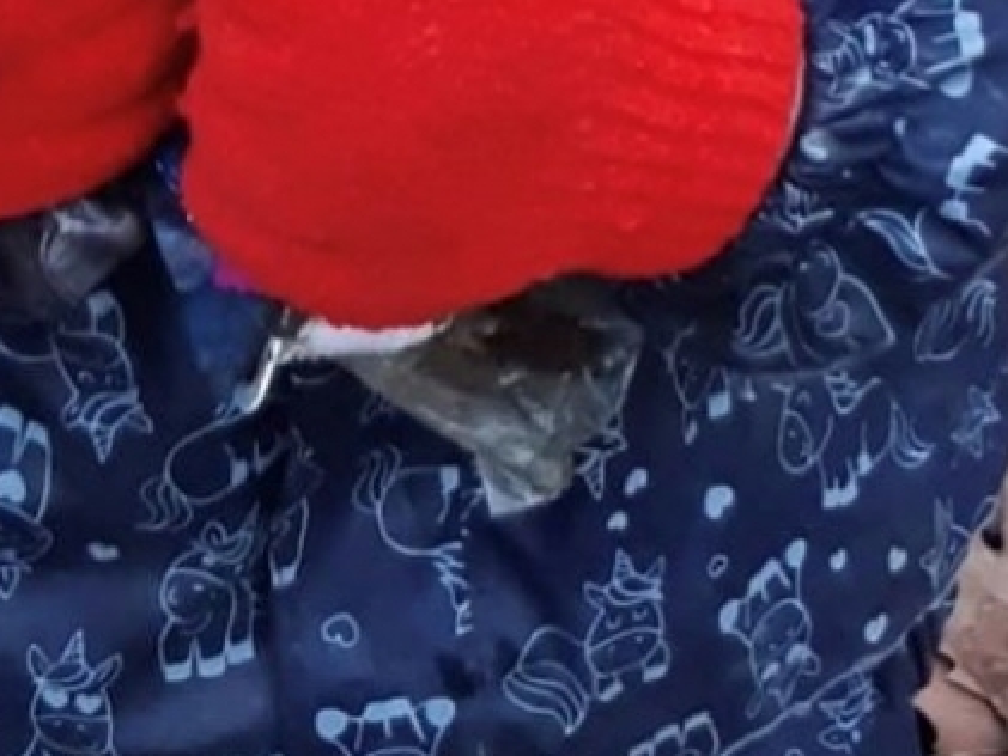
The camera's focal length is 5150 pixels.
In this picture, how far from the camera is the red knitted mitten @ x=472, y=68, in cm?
104.4 cm or so.
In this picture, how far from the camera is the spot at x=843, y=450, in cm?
123.5 cm or so.
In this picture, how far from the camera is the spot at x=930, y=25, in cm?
113.1 cm or so.
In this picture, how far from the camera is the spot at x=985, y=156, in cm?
113.5 cm or so.
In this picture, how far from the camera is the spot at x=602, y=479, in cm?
120.4 cm or so.
